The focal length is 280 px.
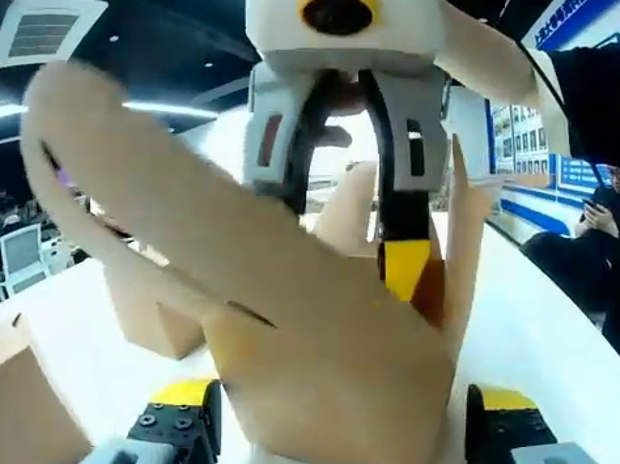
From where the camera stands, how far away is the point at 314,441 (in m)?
0.098

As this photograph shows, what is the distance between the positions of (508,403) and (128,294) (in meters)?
0.264

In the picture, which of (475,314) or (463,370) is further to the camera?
(475,314)

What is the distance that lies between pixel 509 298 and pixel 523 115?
3.192 metres

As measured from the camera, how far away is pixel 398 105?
9.7 cm

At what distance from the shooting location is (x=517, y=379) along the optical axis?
0.128 meters

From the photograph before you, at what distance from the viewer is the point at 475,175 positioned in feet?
12.003

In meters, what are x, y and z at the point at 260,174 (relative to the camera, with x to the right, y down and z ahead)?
(-0.021, -0.024, 0.113)

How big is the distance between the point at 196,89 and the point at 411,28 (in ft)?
15.346

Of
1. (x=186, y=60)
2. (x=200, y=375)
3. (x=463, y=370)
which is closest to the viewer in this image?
(x=463, y=370)

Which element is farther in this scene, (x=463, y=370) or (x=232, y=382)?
(x=463, y=370)

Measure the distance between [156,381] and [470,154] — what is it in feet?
14.863

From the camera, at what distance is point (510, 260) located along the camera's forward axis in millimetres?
341

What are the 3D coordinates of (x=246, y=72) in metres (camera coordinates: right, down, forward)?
(-0.996, -2.408, 3.593)

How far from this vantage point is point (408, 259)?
0.099 m

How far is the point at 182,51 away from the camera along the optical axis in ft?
8.285

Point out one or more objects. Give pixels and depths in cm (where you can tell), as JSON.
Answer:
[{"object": "white table", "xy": [552, 343], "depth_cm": 14.9}, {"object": "open brown paper box", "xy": [330, 356]}, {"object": "held box", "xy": [153, 310], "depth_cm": 19.2}]

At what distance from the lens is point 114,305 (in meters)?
0.213
